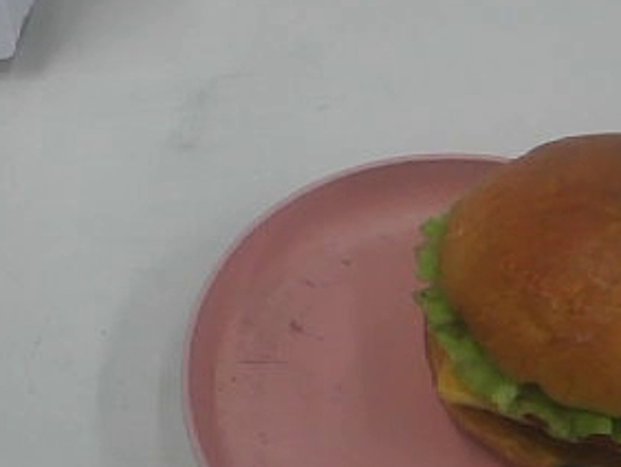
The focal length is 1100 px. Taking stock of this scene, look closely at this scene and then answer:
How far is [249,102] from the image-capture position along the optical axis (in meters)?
0.523

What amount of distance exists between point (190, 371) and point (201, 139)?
0.484 feet

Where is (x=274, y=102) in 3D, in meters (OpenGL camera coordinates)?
(-0.017, 0.062, -0.523)

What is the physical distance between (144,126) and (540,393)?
24.2 centimetres

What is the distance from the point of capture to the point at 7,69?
0.534m

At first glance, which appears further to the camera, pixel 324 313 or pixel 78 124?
pixel 78 124

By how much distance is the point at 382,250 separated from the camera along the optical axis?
0.454 m

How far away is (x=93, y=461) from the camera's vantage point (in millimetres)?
393

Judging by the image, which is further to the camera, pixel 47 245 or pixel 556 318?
pixel 47 245

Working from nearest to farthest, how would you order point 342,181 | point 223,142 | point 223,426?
1. point 223,426
2. point 342,181
3. point 223,142

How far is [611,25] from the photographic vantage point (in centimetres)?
56.8

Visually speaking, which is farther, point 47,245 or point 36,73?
point 36,73

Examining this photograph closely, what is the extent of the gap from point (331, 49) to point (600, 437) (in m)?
0.269

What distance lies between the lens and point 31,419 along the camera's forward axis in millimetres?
403

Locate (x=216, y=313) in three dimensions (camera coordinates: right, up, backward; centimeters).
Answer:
(-3.5, -3.1, -41.5)

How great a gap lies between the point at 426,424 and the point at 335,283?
0.071 meters

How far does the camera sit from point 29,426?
40.2 cm

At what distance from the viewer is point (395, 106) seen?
1.717 feet

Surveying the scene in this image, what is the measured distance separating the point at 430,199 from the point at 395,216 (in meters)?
0.016

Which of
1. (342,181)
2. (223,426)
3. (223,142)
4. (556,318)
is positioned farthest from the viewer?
(223,142)

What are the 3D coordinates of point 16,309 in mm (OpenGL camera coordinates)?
(-119, -31, -438)

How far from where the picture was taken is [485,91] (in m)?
0.532

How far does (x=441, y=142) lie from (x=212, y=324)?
0.513 feet
